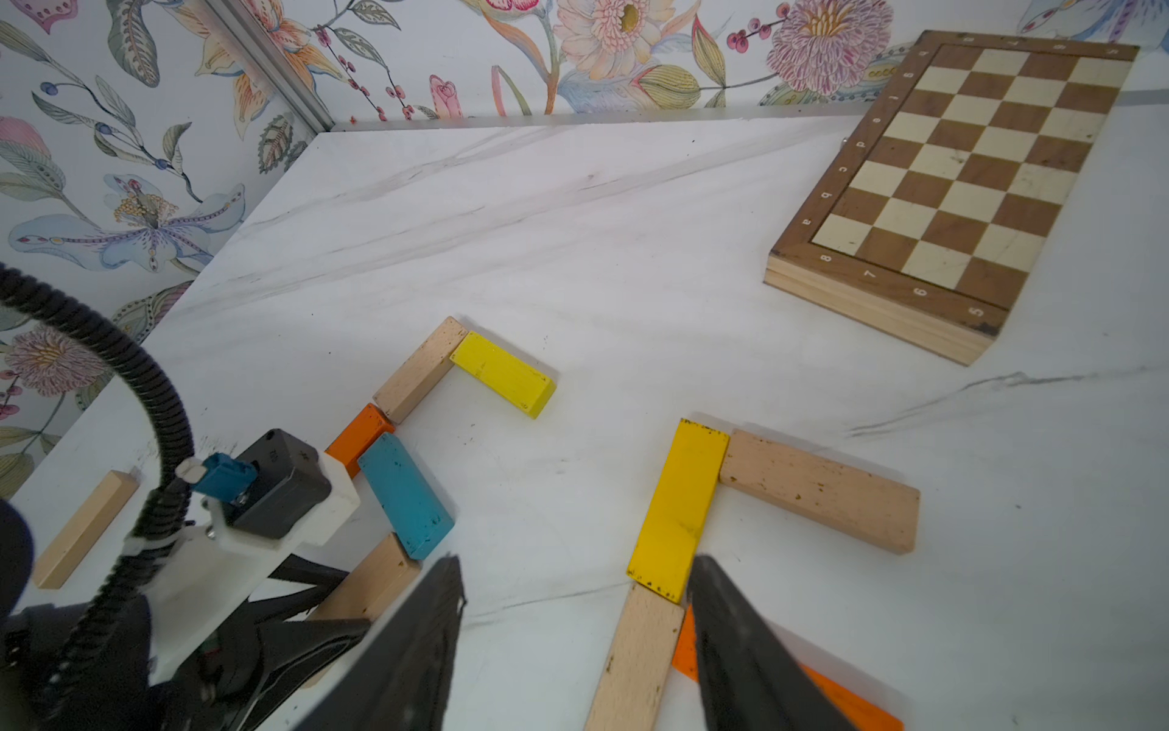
> Is the breadth of the yellow block near (679, 506) smaller than 64 mm? Answer yes or no.
Yes
